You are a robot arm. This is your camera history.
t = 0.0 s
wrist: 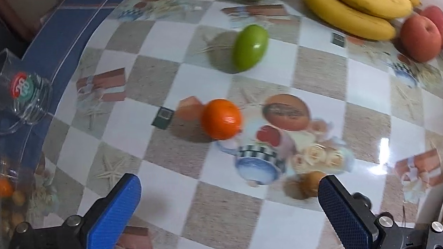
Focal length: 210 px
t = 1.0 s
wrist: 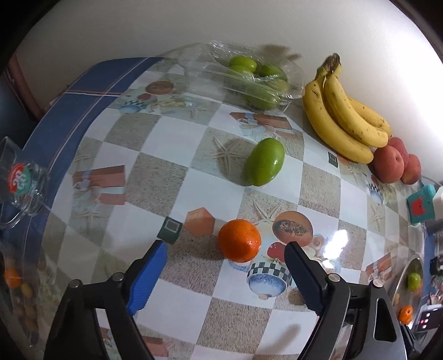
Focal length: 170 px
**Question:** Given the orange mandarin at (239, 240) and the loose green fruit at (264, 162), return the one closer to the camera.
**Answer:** The orange mandarin

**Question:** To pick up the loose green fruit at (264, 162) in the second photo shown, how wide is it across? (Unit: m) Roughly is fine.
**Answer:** 0.04 metres

